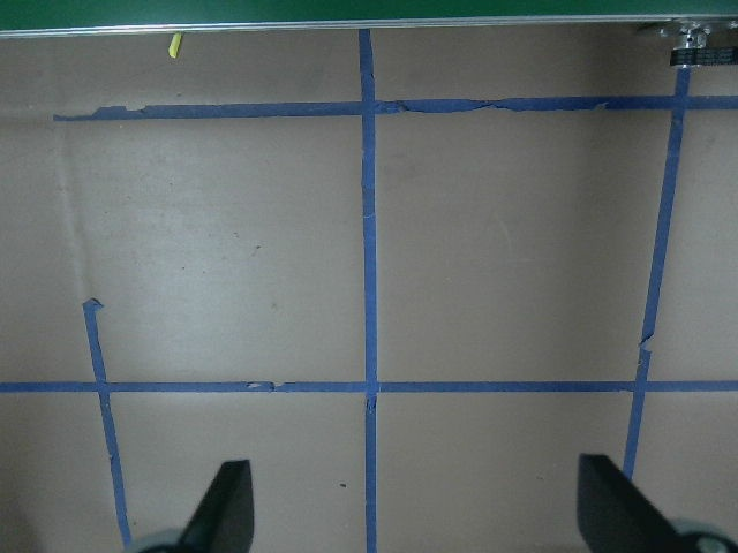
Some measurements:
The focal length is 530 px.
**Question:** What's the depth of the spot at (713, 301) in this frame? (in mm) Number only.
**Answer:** 461

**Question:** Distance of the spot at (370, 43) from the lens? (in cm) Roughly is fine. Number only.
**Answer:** 41

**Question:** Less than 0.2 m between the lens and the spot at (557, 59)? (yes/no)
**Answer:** no

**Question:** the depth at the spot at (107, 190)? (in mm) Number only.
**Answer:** 444

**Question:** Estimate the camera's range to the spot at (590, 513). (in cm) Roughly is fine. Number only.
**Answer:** 14

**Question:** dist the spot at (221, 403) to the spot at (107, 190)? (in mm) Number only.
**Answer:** 213

